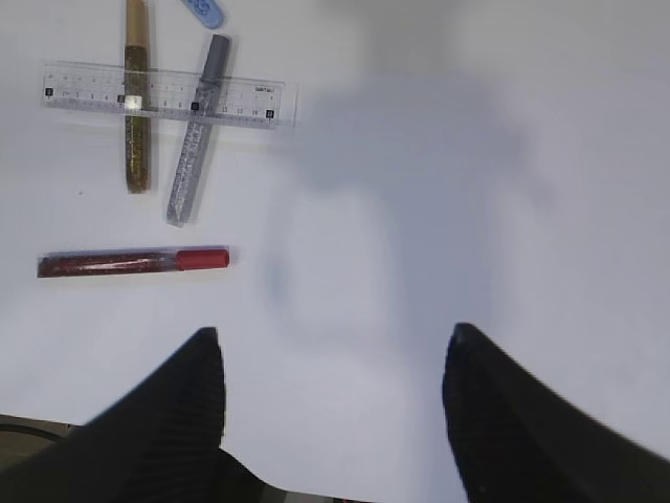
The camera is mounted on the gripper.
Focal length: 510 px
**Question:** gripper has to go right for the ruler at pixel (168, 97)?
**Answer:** No.

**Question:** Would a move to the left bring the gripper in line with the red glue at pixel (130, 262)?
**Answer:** Yes.

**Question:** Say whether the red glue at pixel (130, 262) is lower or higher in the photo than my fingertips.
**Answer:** Higher.

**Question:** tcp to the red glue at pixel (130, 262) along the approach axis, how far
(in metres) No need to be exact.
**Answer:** 0.21

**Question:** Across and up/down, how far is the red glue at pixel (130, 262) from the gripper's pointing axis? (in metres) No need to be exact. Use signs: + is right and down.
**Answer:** -0.13, 0.09

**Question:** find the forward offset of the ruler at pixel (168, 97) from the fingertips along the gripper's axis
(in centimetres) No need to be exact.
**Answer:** 26

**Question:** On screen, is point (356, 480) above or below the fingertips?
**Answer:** Below.

